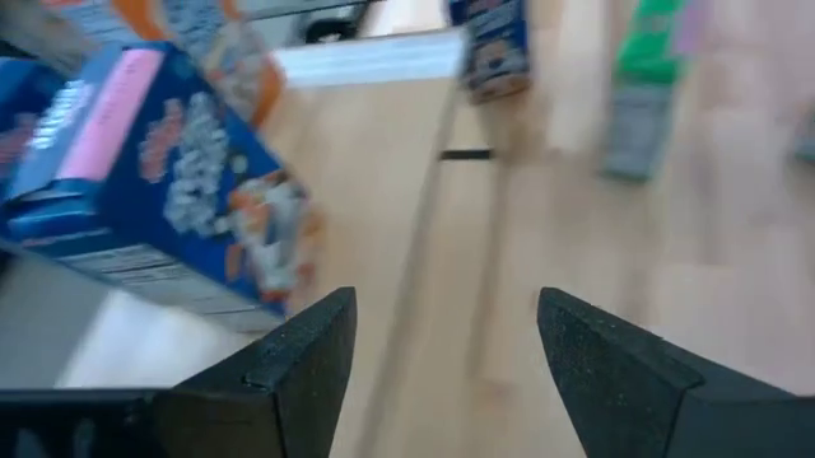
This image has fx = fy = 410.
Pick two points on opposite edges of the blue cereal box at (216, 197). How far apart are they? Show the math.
Real span ≈ 12.1 cm
Opposite edges: (41, 120), (312, 240)
Span in pixels = √((312 - 41)² + (240 - 120)²) = 296 px
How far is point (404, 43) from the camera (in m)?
0.30
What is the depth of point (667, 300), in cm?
30.4
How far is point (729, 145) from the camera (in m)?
0.35
